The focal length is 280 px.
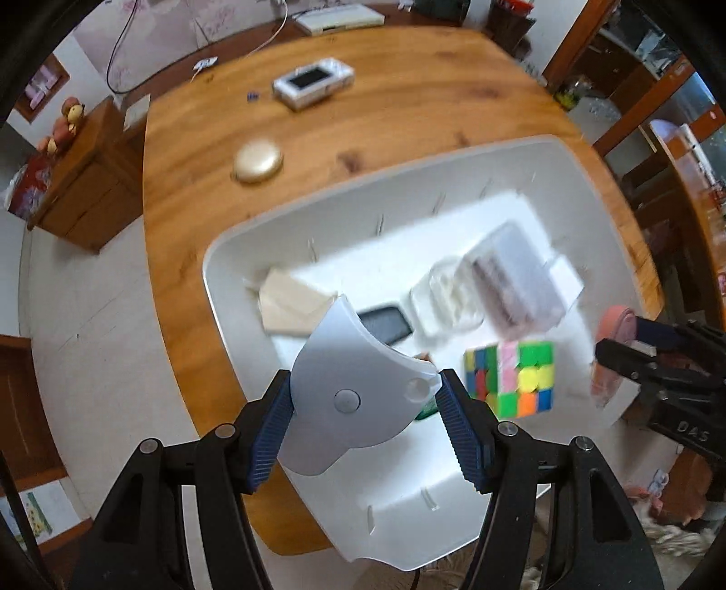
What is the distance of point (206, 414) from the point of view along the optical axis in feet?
0.66

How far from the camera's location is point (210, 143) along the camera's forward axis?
24.2cm

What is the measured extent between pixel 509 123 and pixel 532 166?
0.13m

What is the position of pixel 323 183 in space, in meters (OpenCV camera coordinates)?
(-0.038, -0.112, 0.240)

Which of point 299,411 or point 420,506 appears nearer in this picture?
point 299,411

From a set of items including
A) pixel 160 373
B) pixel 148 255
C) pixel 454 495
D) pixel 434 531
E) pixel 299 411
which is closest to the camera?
pixel 299 411

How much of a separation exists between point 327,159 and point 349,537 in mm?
315

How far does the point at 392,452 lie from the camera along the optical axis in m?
0.20

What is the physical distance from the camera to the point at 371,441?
10.5 centimetres

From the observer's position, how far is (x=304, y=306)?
19.5 cm

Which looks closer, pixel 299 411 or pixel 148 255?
pixel 299 411

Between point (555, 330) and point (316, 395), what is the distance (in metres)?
0.24

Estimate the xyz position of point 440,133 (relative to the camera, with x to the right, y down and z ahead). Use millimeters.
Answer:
(85, -189, 259)

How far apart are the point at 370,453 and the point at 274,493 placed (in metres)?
0.09

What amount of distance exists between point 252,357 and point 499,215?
0.25 meters

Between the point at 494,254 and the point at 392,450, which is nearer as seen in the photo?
the point at 494,254

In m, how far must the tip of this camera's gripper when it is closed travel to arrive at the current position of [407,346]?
0.10

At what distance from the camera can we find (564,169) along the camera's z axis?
18.5 centimetres

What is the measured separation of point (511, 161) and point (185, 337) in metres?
0.32

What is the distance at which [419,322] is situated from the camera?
0.728 feet

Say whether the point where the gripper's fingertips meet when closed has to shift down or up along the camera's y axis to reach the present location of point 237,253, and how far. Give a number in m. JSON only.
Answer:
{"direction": "up", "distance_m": 0.065}

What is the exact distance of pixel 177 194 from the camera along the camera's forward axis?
0.23 m

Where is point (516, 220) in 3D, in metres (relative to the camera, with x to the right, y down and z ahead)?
(0.154, -0.085, 0.245)

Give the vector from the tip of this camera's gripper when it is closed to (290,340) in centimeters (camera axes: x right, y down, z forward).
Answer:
(-5.8, -0.6, 8.1)

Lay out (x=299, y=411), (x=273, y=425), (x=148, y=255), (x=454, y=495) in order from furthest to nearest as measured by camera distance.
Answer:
1. (x=148, y=255)
2. (x=454, y=495)
3. (x=299, y=411)
4. (x=273, y=425)

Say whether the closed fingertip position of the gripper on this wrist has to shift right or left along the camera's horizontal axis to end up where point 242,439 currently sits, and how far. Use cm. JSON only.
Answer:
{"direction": "left", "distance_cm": 3.5}

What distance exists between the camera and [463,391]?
9.3 cm
